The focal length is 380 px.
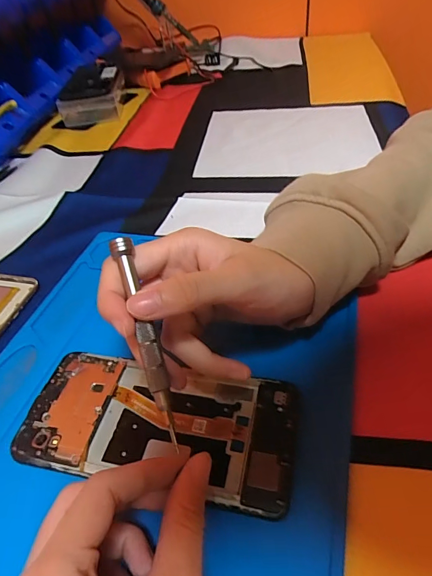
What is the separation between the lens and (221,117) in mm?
534

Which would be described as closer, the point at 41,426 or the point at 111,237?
the point at 41,426

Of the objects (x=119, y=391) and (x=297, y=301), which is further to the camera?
(x=119, y=391)

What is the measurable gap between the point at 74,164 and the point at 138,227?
0.572 ft

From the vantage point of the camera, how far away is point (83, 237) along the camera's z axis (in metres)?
0.353

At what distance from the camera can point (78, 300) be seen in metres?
0.297

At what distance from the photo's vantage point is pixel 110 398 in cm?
22.4

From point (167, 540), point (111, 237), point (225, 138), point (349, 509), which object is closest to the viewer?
point (167, 540)

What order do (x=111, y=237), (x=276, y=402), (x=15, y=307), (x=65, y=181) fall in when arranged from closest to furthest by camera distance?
(x=276, y=402), (x=15, y=307), (x=111, y=237), (x=65, y=181)

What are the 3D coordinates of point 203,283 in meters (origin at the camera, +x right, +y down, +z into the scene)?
(-0.006, -0.002, 0.178)

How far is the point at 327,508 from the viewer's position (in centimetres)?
17.7

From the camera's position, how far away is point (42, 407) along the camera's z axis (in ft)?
0.729

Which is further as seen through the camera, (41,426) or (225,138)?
(225,138)

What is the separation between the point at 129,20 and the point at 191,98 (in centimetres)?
40.8

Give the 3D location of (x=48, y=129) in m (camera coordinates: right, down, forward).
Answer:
(-0.247, -0.233, 0.563)

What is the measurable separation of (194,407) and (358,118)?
1.438 feet

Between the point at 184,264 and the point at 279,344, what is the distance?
89mm

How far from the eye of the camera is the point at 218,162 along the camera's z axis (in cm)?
43.3

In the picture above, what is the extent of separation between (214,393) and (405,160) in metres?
0.219

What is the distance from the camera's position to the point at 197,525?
152mm

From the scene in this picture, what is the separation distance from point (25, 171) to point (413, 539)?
501mm

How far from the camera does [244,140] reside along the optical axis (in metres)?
0.473

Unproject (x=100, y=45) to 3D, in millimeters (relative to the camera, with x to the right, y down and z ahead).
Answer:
(-225, -472, 747)
